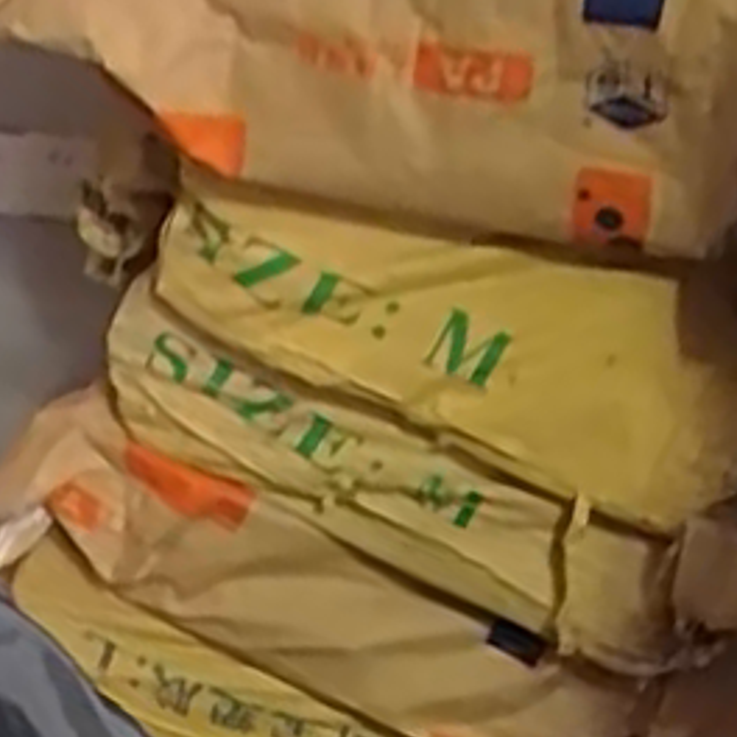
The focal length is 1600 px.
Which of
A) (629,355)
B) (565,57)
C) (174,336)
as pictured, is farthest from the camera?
(174,336)

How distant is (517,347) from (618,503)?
12.1 cm

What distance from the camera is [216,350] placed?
1.186 meters

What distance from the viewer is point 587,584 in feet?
3.617

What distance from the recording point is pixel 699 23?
89.3 centimetres

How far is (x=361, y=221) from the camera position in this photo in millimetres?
1067

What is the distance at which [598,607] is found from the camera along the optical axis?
1107mm

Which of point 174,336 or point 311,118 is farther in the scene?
point 174,336

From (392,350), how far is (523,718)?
345mm

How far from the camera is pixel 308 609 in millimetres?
1260

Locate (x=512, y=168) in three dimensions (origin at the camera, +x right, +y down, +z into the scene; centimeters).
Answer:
(8.7, -12.1, 100.7)

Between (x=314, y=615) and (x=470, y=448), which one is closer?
(x=470, y=448)

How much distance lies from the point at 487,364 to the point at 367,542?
7.89 inches

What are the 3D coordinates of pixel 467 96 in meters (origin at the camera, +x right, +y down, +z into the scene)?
(0.057, -0.160, 0.973)

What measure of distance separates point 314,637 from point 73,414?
26.8cm

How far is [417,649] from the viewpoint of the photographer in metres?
1.257

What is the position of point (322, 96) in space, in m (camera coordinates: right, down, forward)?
(-0.029, -0.168, 1.013)

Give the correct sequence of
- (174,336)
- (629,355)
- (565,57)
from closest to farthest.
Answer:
(565,57) < (629,355) < (174,336)

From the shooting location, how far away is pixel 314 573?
124.0 centimetres

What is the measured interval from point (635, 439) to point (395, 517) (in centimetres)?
20.5

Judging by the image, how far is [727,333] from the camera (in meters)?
1.009

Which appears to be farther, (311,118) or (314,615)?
(314,615)

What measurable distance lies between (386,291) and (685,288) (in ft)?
0.635
